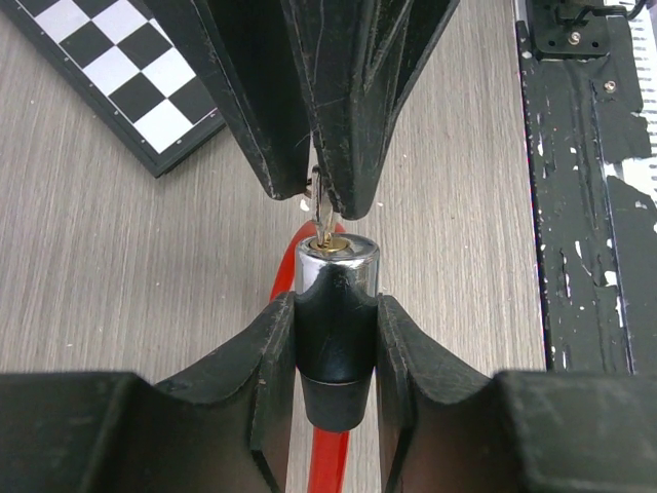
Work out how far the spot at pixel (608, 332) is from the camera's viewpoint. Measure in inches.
Maybe 13.3 in.

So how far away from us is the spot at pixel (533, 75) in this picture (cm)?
40.0 cm or so.

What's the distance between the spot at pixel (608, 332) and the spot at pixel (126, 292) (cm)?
Somewhere around 37.9 cm.

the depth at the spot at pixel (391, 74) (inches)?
Roughly 4.1 in.

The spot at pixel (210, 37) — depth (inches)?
Roughly 3.4 in from the viewpoint.

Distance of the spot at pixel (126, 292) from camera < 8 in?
No

